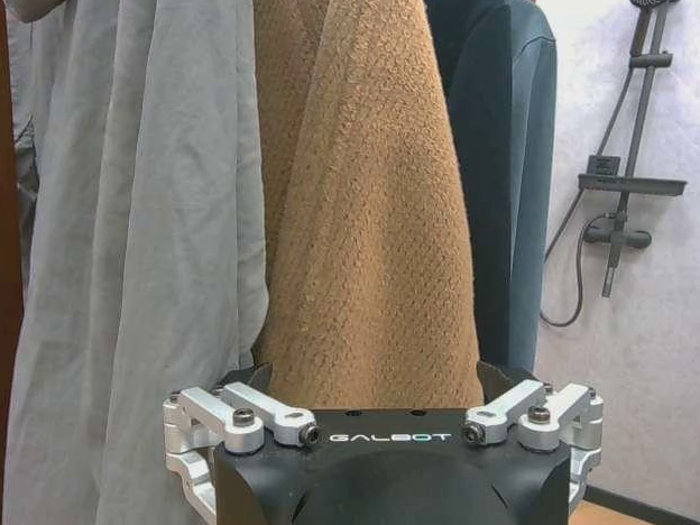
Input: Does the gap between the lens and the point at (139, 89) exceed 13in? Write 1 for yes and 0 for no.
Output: 0
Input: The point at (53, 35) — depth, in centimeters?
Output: 27.4cm
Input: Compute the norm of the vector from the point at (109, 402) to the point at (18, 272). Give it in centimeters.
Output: 18.9cm
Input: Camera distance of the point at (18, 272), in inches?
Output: 12.2in
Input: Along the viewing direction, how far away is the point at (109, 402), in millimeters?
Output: 186mm
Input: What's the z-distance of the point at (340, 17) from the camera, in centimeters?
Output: 21.1cm
